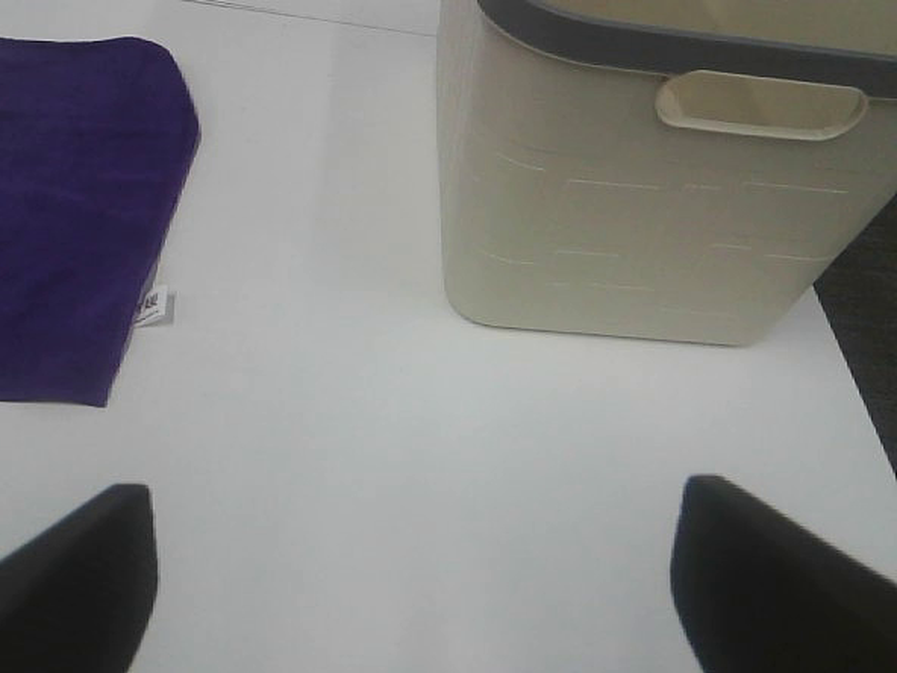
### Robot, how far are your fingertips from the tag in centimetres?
36.9

